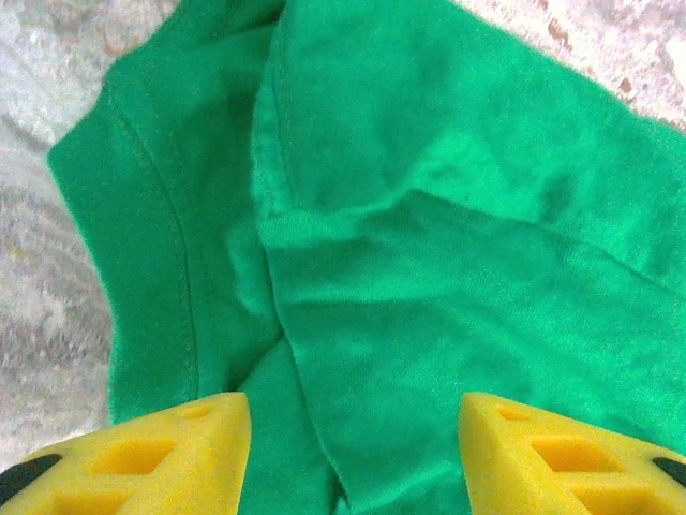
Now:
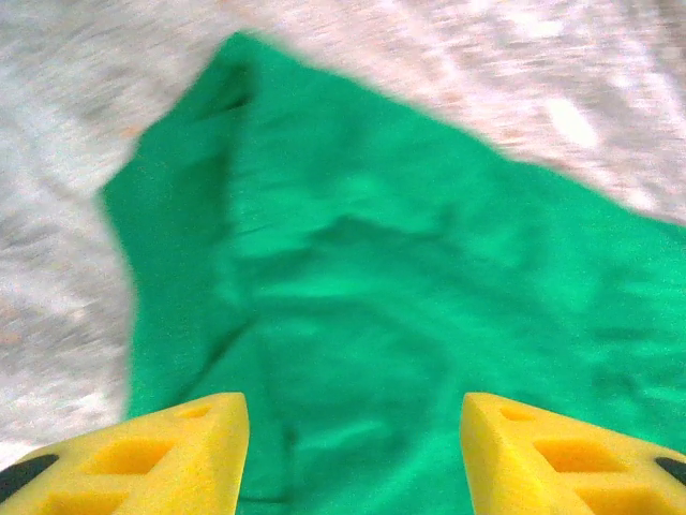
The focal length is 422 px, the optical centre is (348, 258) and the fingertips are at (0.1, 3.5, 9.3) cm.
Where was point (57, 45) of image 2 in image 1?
out of view
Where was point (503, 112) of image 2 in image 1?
[618, 56]
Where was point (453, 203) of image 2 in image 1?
[565, 174]
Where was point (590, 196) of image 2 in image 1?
out of view
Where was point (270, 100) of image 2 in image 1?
[308, 20]
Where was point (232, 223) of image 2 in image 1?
[256, 199]
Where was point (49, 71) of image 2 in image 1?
out of view
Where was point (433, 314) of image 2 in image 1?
[523, 324]
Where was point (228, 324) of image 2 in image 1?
[252, 339]
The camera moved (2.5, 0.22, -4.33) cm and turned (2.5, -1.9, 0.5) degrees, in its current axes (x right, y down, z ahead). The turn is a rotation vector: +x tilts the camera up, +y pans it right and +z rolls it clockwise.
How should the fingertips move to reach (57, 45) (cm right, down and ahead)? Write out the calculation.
In image 1: out of view, so can't triangulate
Depth ≈ 14.5 cm
Right of the camera = (x − centre x) × depth ÷ focal length = (57 − 348) × 14.5 ÷ 422 = -10.0 cm
Down from the camera = (y − centre y) × depth ÷ focal length = (45 − 258) × 14.5 ÷ 422 = -7.3 cm
From the fingertips = (right, down, depth) − fingertips = (-10.0, -7.3, 14.5) − (0.1, 3.5, 9.3) = (-10.1, -10.8, 5.2) cm
Between the fingers? no
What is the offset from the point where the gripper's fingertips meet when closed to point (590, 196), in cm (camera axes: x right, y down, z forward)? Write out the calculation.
In image 1: out of view, so can't triangulate
Depth ≈ 20.3 cm
Right of the camera ≈ 11.8 cm
Down from the camera ≈ -3.0 cm
From the fingertips = (right, down, depth) − fingertips = (11.8, -3.0, 20.3) − (0.1, 3.5, 9.3) = (11.7, -6.5, 11.0) cm
Between the fingers? no
